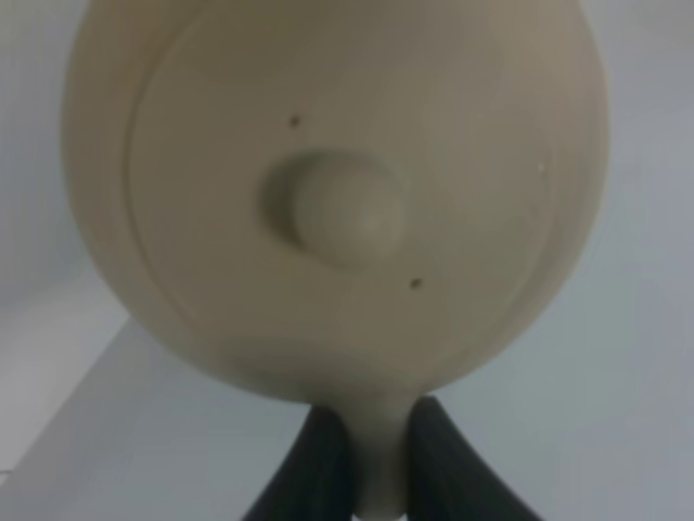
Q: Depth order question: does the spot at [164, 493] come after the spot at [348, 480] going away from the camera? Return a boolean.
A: True
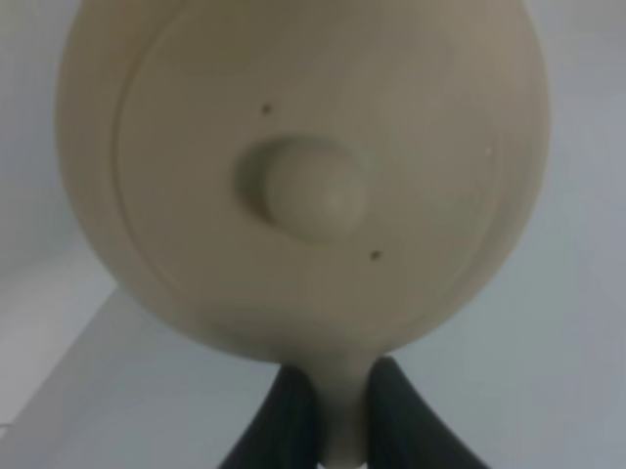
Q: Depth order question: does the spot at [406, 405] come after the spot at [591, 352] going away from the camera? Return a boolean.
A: False
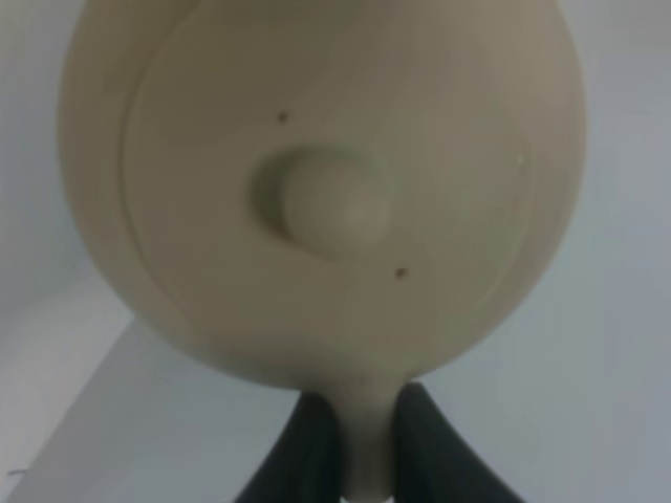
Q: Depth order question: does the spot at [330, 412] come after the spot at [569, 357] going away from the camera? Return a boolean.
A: False
